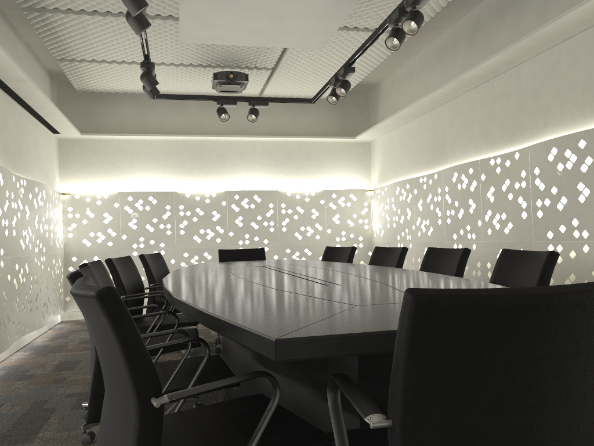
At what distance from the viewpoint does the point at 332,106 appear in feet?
21.3

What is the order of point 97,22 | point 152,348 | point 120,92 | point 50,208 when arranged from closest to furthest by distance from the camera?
point 152,348
point 97,22
point 50,208
point 120,92

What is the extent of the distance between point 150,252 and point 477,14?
407 cm

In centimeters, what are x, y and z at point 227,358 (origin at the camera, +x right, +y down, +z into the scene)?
(-33, 64, 243)

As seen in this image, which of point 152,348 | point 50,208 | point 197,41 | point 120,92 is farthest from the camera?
point 120,92

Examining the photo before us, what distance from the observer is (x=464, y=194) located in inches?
170

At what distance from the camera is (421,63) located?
5.16m

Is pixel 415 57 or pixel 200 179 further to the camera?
pixel 200 179

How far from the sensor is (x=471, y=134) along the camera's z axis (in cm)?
431

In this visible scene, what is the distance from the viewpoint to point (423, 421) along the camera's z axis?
77cm

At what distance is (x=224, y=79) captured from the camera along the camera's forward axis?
15.4ft

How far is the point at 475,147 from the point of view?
427 centimetres

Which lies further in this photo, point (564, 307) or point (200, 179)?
point (200, 179)

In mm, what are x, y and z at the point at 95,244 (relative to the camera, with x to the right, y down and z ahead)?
(-2216, 233, 5655)

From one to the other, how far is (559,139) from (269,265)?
2006 millimetres

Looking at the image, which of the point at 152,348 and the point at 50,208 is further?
the point at 50,208

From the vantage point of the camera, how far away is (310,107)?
6.42 meters

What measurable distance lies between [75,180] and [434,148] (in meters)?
3.91

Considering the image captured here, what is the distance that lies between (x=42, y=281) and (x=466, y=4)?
453 cm

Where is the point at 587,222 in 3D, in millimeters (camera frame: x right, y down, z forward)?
(1714, -2, 3038)

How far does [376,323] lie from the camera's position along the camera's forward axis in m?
1.04

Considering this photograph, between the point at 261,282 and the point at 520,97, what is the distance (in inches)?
103

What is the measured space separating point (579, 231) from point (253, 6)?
7.68 ft
